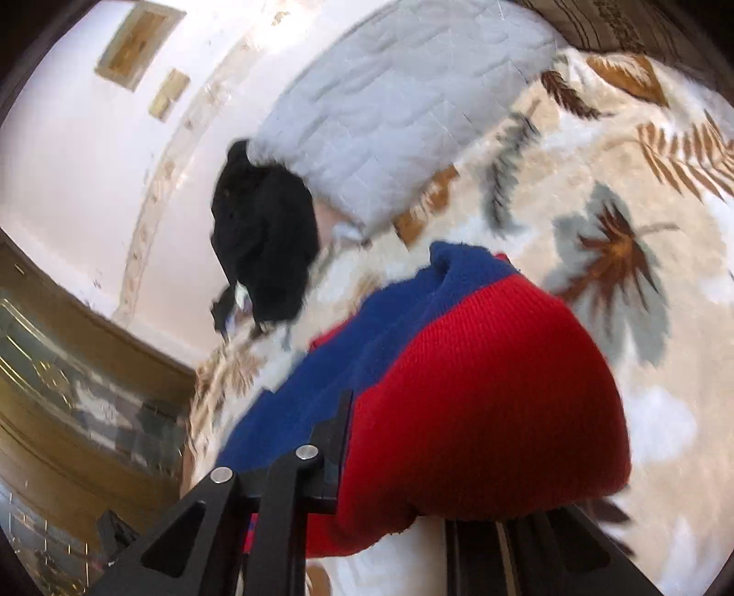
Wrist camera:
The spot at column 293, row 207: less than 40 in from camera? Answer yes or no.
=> Yes
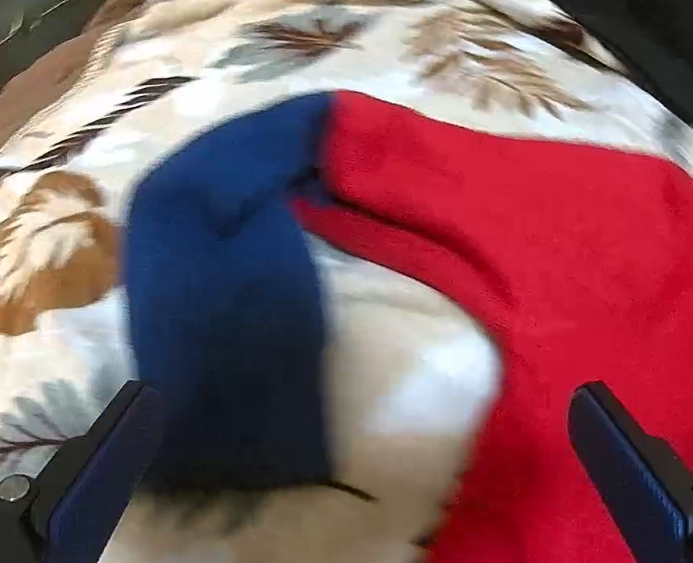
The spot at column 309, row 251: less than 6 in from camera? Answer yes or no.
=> No
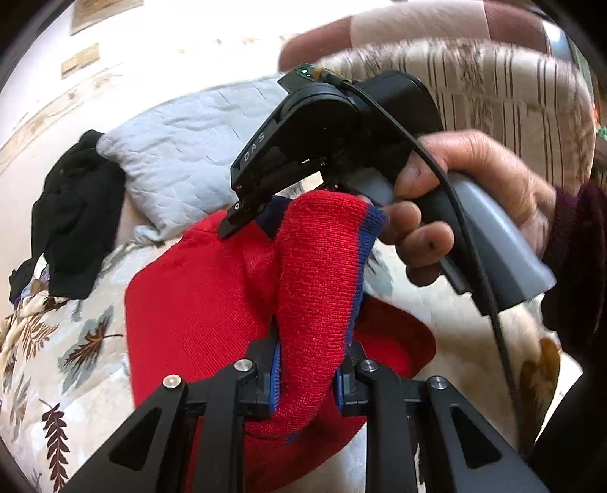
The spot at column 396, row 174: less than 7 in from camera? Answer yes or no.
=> Yes
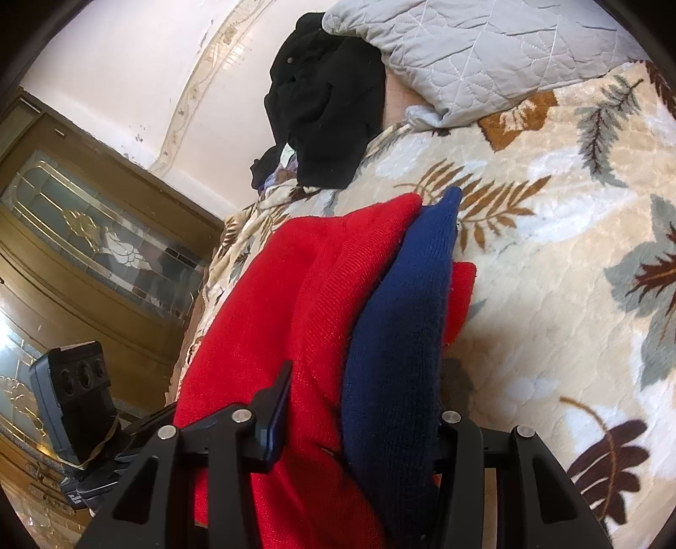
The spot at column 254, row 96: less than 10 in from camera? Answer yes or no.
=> No
